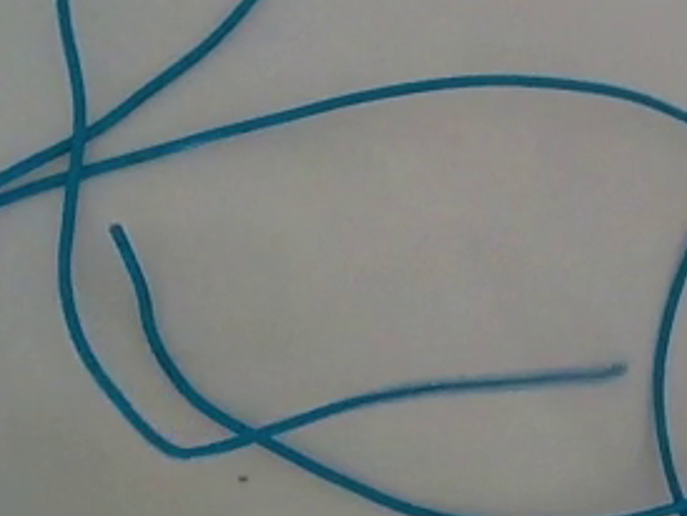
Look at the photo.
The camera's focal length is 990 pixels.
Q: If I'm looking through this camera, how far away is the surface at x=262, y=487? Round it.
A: The surface at x=262, y=487 sits about 6 in away.
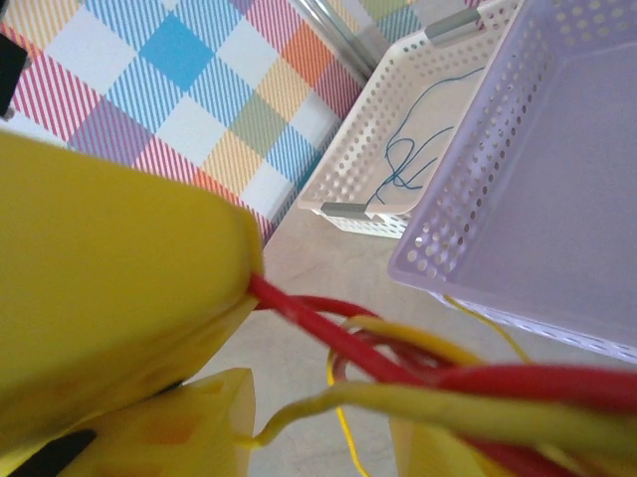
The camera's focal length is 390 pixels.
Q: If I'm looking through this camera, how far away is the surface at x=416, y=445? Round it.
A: The surface at x=416, y=445 sits about 3 in away.
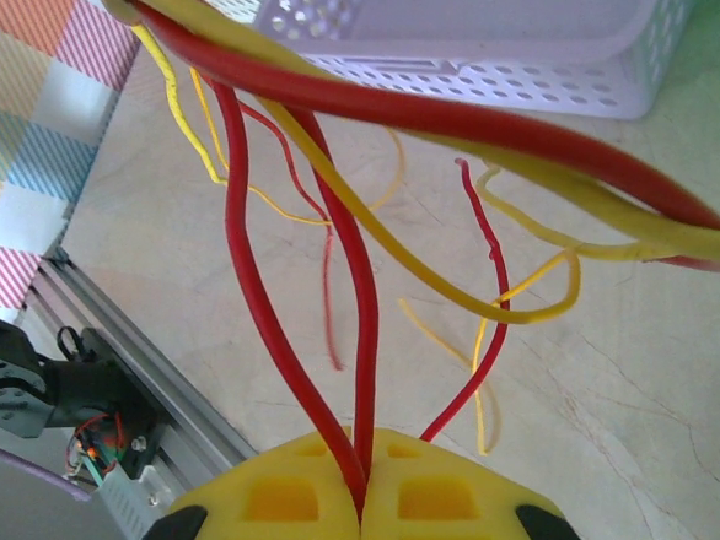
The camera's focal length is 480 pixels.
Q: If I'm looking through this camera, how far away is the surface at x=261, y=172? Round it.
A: The surface at x=261, y=172 sits about 17 in away.
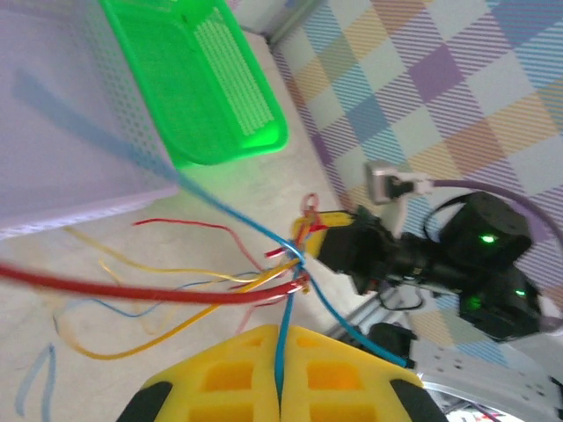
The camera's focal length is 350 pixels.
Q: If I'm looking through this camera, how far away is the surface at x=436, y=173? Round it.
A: The surface at x=436, y=173 sits about 30 in away.
